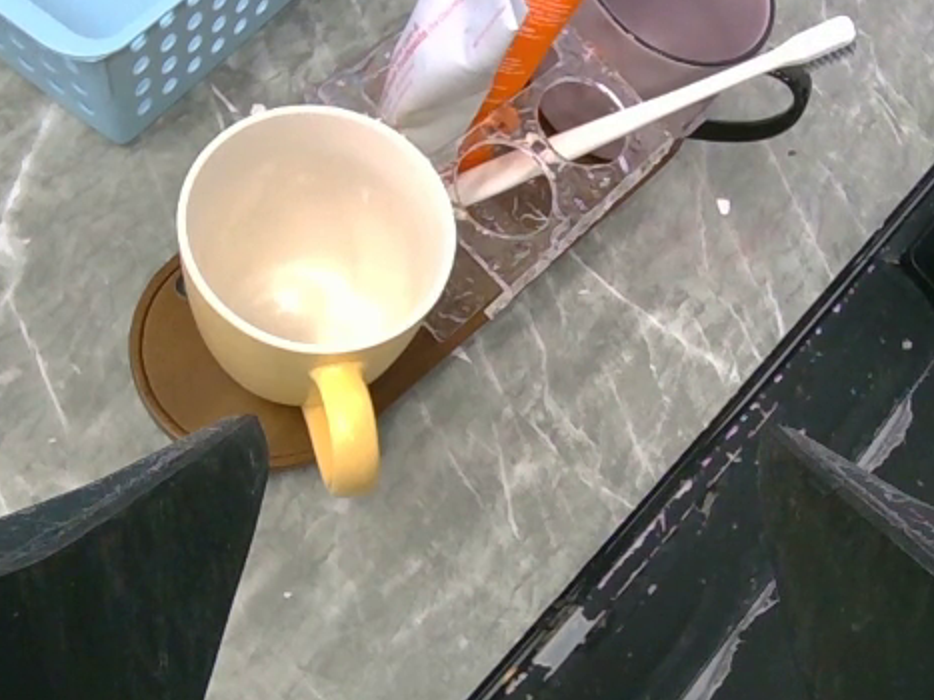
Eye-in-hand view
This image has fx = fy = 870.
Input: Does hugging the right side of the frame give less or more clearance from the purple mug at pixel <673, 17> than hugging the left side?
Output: less
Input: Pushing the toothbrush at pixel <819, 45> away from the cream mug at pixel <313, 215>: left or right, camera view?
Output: right
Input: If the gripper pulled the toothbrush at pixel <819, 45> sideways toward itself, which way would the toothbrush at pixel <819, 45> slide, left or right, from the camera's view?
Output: left
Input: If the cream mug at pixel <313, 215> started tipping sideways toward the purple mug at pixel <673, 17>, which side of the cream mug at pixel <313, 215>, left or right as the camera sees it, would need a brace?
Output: right
